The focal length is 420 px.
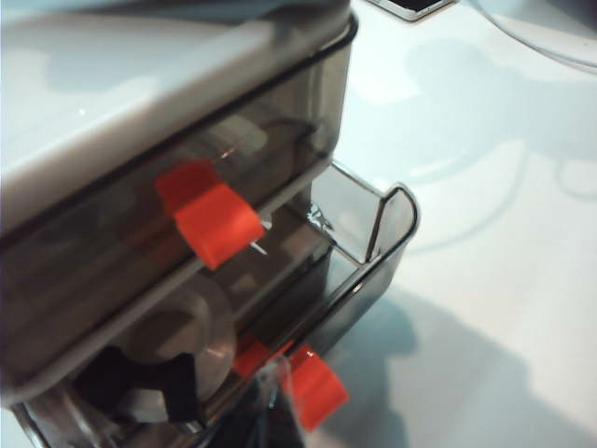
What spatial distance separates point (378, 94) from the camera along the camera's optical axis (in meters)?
0.34

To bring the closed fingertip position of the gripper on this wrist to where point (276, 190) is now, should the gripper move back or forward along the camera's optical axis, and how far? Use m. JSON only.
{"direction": "forward", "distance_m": 0.038}

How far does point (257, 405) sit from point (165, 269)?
0.04 m

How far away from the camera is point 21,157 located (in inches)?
2.79

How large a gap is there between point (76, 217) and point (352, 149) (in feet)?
0.76

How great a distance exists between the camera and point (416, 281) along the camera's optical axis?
236 millimetres

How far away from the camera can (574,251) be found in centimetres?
24.9

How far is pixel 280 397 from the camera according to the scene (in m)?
0.09

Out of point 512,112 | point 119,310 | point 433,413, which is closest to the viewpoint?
point 119,310

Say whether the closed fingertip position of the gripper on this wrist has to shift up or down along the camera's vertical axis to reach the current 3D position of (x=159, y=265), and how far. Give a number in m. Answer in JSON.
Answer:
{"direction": "up", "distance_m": 0.028}

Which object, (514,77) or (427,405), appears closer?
(427,405)

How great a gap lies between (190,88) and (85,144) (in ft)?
0.07

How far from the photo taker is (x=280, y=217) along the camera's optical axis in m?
0.18

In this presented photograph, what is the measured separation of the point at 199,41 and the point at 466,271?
198mm

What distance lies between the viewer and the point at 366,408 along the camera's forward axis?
196 mm

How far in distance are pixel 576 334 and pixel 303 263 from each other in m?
0.15

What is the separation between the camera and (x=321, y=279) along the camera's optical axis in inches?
8.26

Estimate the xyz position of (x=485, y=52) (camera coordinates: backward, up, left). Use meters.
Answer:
(-0.373, 0.151, -0.157)

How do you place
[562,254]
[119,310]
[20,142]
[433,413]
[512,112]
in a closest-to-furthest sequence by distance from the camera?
[20,142] → [119,310] → [433,413] → [562,254] → [512,112]

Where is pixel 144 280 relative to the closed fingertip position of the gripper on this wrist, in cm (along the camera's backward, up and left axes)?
(-1.3, 2.4, 3.2)

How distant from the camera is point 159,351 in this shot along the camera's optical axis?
5.49 inches

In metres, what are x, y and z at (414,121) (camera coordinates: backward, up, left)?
(-0.316, 0.077, -0.081)

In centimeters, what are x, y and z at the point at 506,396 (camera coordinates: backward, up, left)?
(-20.0, -8.0, -9.4)

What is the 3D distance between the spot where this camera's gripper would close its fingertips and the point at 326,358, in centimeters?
11.8

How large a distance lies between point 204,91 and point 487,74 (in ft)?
1.09

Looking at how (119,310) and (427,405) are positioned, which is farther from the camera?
(427,405)
